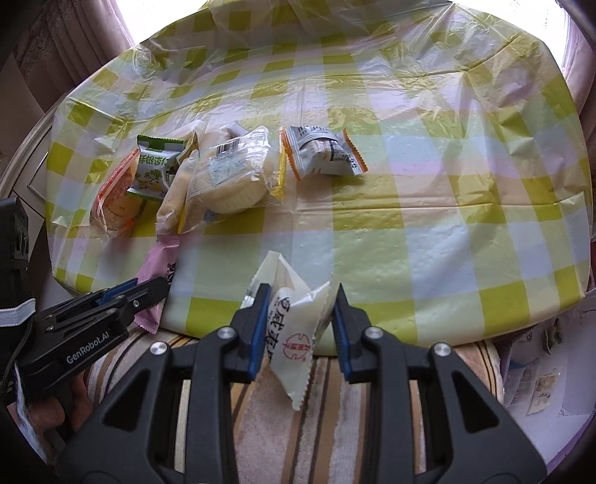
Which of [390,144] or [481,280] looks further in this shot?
[390,144]

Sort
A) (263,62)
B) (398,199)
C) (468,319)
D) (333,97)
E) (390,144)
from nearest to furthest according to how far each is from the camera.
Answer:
(468,319) → (398,199) → (390,144) → (333,97) → (263,62)

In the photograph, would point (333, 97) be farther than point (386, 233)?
Yes

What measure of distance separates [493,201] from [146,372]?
0.869 ft

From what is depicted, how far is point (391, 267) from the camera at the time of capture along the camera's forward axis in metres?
0.153

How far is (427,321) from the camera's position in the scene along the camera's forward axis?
0.424ft

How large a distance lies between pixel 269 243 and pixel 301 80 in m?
0.274

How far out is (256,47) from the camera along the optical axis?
40.5 cm

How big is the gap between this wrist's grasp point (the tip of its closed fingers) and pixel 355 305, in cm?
4.0

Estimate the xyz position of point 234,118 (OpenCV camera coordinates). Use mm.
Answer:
(-90, -152, 272)

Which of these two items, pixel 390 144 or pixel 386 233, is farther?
pixel 390 144

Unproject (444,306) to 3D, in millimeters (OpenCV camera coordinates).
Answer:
(100, 52, 131)

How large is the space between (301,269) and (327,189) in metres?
0.073

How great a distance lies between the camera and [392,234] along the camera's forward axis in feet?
0.538

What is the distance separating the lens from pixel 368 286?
0.490 ft

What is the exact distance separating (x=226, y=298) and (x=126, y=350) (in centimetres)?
10.9

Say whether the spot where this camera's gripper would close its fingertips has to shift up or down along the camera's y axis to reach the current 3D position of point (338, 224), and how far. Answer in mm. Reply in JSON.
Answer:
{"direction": "up", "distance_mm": 42}

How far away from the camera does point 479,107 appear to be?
0.208 metres

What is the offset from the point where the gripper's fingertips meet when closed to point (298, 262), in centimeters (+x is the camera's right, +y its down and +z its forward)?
(-0.3, -1.4, 3.7)

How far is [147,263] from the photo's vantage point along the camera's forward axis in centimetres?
16.1

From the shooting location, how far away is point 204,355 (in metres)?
0.064

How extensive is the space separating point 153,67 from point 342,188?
583 mm

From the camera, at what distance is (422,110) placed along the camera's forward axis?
0.749ft

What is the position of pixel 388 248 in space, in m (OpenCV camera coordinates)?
(0.064, 0.012, 0.159)

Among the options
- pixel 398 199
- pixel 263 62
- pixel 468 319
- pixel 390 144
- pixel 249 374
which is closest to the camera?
pixel 249 374

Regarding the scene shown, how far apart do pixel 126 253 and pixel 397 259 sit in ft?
0.875

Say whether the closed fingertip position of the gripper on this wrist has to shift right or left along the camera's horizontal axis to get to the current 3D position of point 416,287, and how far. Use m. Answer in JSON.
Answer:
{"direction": "right", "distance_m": 0.079}
